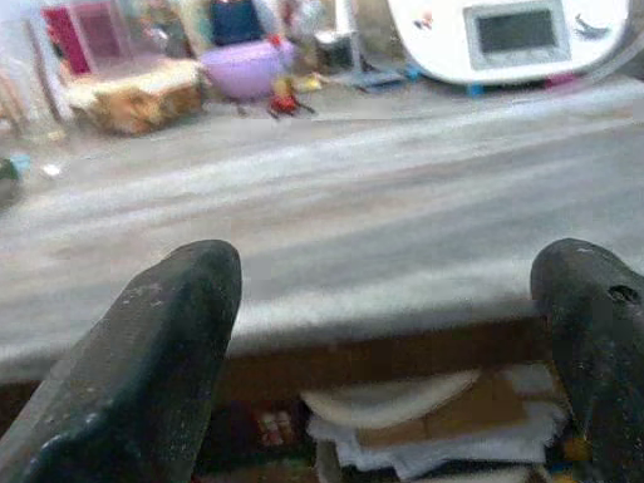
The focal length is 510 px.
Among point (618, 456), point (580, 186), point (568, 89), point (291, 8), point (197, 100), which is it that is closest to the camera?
point (618, 456)

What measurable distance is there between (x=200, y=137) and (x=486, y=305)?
428 millimetres

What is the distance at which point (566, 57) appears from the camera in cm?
57.3

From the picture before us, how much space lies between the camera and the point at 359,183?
1.386ft

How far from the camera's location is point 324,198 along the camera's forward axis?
0.408 metres

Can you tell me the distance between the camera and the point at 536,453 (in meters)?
0.692

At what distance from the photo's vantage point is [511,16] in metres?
0.591

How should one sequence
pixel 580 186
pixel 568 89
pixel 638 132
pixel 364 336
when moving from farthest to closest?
1. pixel 568 89
2. pixel 638 132
3. pixel 580 186
4. pixel 364 336

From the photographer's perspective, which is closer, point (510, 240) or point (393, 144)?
point (510, 240)

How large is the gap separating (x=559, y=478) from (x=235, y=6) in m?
0.891

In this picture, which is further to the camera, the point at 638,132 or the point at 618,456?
the point at 638,132

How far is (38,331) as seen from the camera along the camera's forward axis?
1.018 ft

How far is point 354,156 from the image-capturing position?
480 mm

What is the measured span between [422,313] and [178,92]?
487 mm

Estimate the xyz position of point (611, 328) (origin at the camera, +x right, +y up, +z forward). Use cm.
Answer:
(4.1, -1.2, 7.1)

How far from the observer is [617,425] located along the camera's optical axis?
0.230 ft

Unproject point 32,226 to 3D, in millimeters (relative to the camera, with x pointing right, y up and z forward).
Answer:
(-241, 13, 447)

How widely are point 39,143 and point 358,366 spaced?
55.8cm

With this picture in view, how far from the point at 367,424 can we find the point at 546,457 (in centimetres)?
25.4

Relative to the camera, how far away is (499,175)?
40.0cm

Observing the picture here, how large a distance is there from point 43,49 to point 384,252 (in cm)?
58.2

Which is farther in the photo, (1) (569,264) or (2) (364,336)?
(2) (364,336)

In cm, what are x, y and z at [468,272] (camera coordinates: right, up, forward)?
(8.5, -1.8, 29.4)
